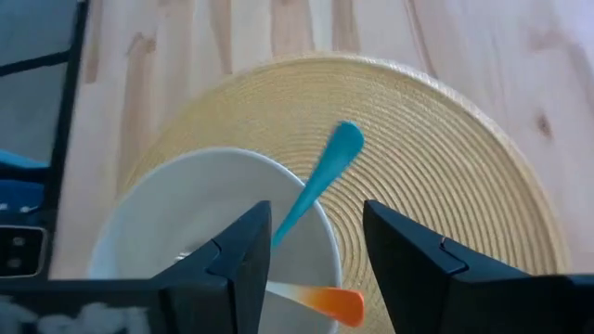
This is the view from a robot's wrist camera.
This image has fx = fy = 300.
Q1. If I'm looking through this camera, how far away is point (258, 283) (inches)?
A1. 3.3 in

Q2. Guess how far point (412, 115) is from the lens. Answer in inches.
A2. 10.1 in

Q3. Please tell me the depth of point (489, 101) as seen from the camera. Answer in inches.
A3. 9.8 in

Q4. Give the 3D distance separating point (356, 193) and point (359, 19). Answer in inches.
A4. 6.9 in

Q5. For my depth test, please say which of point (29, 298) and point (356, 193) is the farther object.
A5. point (356, 193)

